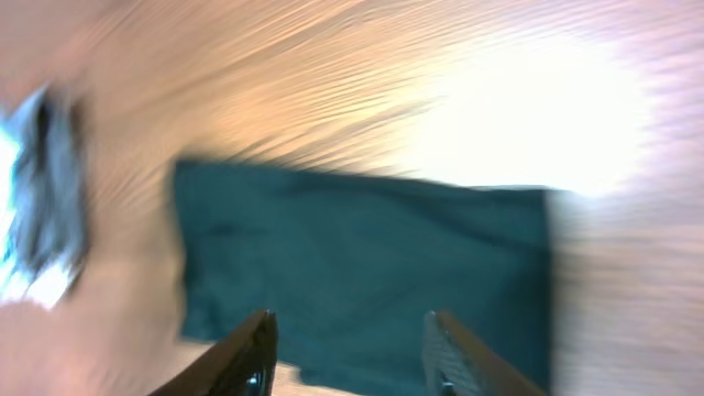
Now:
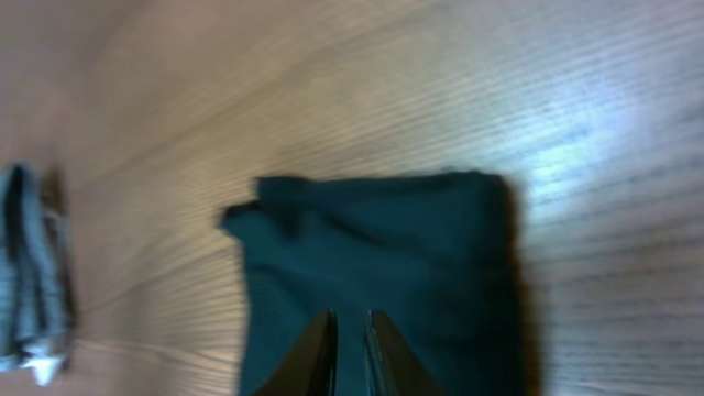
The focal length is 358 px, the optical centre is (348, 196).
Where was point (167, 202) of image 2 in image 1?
[204, 130]
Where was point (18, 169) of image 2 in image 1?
[45, 99]
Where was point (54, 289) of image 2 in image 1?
[73, 212]
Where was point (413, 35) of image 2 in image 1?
out of view
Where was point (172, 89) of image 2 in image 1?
[217, 32]
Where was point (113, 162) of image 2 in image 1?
[147, 96]
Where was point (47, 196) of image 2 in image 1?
[69, 128]
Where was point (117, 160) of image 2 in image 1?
[150, 94]
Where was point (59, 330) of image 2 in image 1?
[75, 251]
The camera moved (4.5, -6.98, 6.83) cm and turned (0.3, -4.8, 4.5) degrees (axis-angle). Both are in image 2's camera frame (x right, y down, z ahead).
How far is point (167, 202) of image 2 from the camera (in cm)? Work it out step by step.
Match in image 1: (204, 130)
Lens distortion: small
Without the rotation = (204, 130) rotated by (-0.3, 4.8, -4.5) degrees = (233, 144)
Parallax in x = 233 − 167 = 66 px
Pixels from centre = 233 − 348 = -115 px
Depth = (focal length × move right − pixels from centre × move ahead) / parallax = (358 × 4.5 − (-115) × 6.83) / 66 = (1611 − (-785.45)) / 66 = 2396.45 / 66 = 36.3 cm
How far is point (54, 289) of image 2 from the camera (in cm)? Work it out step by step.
Match in image 1: (73, 212)
Lens distortion: small
Without the rotation = (73, 212) rotated by (-0.3, 4.8, -4.5) degrees = (120, 232)
Parallax in x = 120 − 54 = 66 px
Pixels from centre = 120 − 348 = -228 px
Depth = (focal length × move right − pixels from centre × move ahead) / parallax = (358 × 4.5 − (-228) × 6.83) / 66 = (1611 − (-1557.24)) / 66 = 3168.24 / 66 = 48.0 cm
